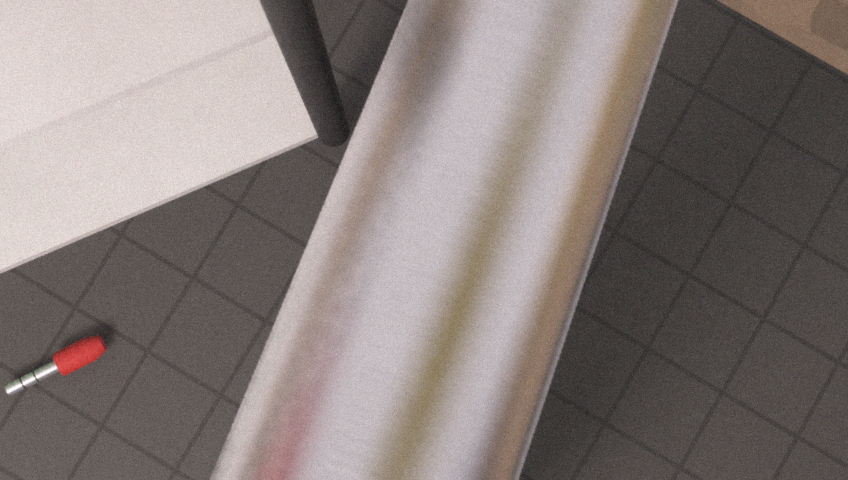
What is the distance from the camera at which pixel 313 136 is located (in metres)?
0.635

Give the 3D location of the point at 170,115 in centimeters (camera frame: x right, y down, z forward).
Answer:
(-13.4, -6.6, 63.4)

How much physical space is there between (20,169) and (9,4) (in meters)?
0.207

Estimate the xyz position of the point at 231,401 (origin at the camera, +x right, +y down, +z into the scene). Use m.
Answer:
(-0.101, 0.085, 0.627)

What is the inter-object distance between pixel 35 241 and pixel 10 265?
0.059 feet

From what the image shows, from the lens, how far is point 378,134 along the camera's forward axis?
0.943 ft

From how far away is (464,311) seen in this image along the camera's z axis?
264 millimetres

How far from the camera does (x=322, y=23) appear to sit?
649 millimetres

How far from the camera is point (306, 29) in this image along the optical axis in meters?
0.429

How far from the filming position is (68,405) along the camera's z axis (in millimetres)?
626

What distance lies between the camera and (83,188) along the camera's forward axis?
2.065ft

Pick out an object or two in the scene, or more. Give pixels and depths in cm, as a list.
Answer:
- plug [62, 362]: 61.6 cm

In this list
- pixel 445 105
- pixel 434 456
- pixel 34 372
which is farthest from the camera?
pixel 34 372

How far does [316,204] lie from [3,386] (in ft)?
0.621

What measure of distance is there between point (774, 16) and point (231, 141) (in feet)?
3.267

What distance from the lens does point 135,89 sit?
0.440 meters

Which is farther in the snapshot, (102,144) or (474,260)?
(102,144)
